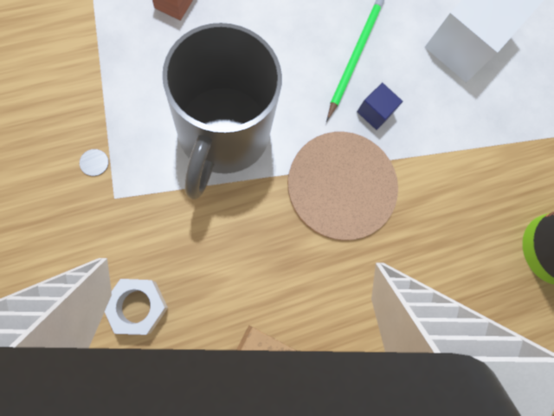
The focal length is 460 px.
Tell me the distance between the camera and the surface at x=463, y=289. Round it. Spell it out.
Thirty-eight centimetres.
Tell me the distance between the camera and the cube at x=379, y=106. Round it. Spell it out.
Thirty-eight centimetres.
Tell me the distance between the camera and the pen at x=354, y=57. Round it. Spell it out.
Forty-one centimetres.
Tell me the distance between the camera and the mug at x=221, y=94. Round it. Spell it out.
Thirty-nine centimetres.
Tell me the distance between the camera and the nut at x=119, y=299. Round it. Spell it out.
Thirty-four centimetres.
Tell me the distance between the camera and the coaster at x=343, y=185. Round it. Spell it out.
Thirty-nine centimetres.
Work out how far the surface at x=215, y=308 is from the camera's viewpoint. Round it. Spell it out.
Thirty-six centimetres.
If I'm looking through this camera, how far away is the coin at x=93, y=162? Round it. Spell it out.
Thirty-seven centimetres.
